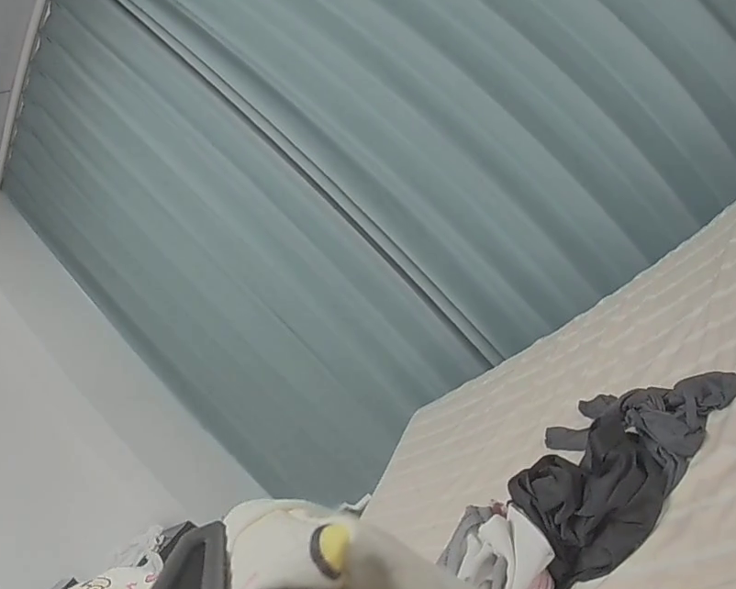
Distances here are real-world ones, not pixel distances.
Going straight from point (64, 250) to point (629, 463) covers two hundred eighty-five centimetres.
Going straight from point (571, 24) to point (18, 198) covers three hundred two centimetres.
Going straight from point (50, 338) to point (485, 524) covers two hundred forty-four centimetres.
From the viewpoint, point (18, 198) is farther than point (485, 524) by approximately one hundred seventy-two centimetres.
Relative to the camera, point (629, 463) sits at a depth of sixty-three centimetres.
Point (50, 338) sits two hundred twenty centimetres from the camera.
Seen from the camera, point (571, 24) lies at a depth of one hundred twenty-five centimetres.
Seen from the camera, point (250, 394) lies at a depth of two hundred thirty centimetres.
